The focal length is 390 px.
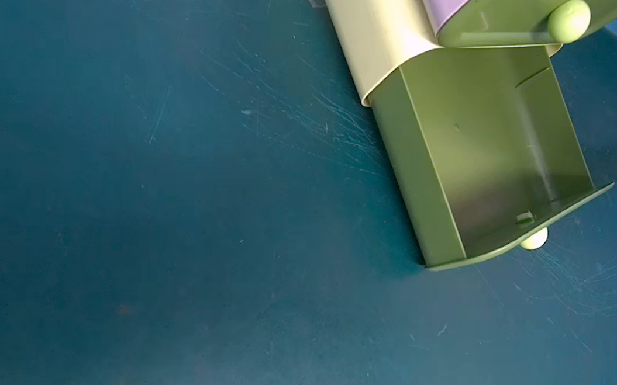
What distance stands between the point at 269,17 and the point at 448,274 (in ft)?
0.696

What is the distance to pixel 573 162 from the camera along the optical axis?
0.332 metres

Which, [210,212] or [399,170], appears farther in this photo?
[399,170]

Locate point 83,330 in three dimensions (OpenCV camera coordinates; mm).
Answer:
(-97, 58, 183)

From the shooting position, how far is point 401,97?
0.814 feet

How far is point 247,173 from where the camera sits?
0.236 metres

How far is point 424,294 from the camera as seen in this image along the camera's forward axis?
10.58 inches

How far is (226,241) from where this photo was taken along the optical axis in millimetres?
220

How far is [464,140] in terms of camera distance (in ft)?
1.057

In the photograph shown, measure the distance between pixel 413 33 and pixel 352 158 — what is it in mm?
84

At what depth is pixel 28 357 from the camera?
17.3 cm

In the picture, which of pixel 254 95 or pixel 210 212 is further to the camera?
pixel 254 95

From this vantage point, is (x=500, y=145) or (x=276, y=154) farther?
(x=500, y=145)

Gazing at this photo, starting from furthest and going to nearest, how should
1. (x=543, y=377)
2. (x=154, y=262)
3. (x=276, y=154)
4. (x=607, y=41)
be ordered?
(x=607, y=41), (x=543, y=377), (x=276, y=154), (x=154, y=262)

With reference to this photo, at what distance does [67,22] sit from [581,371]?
450 millimetres

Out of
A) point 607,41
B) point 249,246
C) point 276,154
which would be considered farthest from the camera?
point 607,41

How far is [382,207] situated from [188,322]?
0.465 feet

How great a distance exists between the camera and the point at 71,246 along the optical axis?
0.190m

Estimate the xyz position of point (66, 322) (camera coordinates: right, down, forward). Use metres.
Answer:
(-0.103, 0.053, 0.182)

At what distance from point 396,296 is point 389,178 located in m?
0.080

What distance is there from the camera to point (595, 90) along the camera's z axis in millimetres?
470

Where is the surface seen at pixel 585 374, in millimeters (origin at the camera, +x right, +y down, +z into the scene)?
(258, 158, 325)

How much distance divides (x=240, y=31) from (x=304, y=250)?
0.135m
